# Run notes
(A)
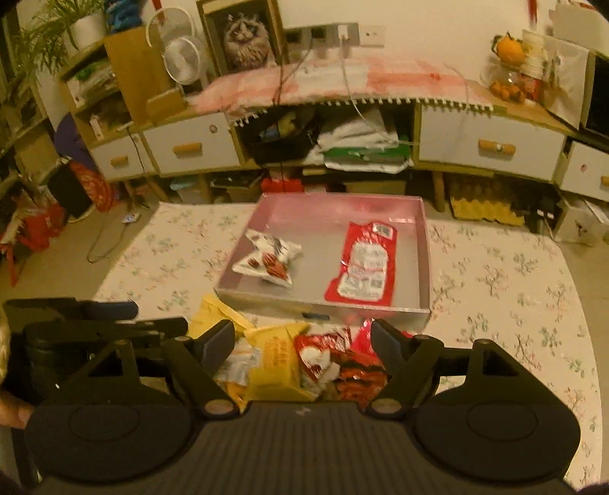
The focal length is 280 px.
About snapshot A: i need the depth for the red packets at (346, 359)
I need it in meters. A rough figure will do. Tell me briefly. Close to 0.27 m.
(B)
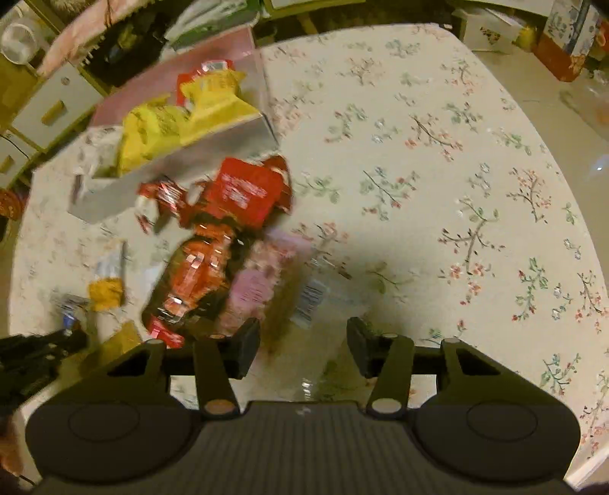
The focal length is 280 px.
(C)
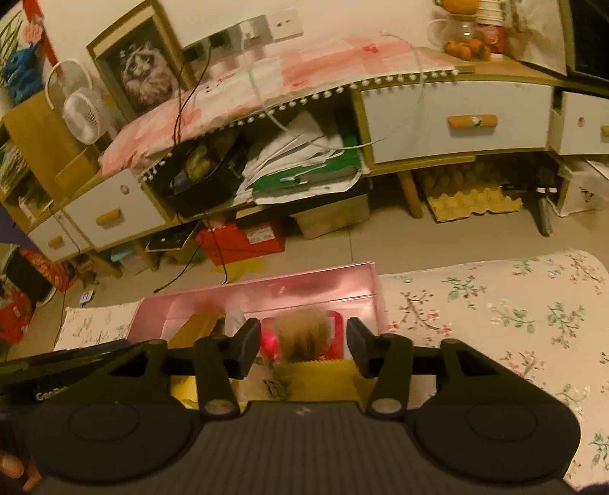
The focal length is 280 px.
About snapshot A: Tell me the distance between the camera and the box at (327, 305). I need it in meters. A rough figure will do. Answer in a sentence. The depth is 0.29 m.
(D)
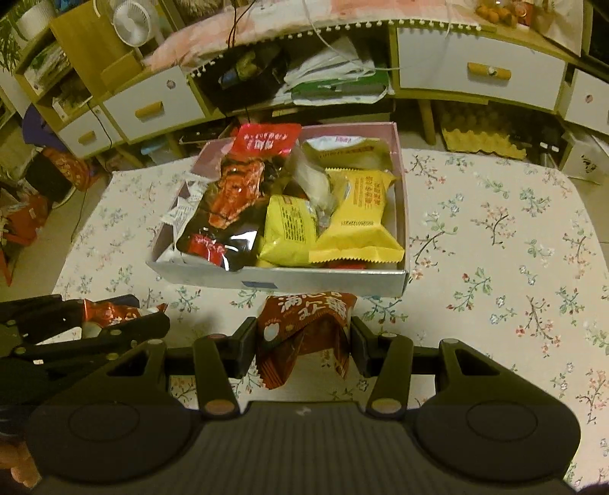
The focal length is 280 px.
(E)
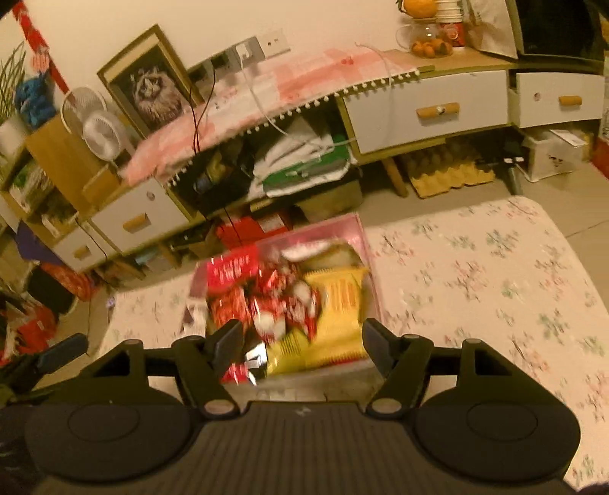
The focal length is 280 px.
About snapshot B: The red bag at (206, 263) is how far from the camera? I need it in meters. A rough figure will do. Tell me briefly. Looks like 0.19 m.
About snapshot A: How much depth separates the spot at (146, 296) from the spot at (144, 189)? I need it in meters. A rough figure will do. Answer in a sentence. My estimate is 0.72 m.
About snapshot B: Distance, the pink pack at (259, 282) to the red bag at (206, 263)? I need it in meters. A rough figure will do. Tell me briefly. About 0.04 m, straight-line.
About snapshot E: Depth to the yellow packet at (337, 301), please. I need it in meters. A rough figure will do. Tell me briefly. Maybe 0.26 m.
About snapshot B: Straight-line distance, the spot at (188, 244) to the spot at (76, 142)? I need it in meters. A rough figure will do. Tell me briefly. About 0.40 m.
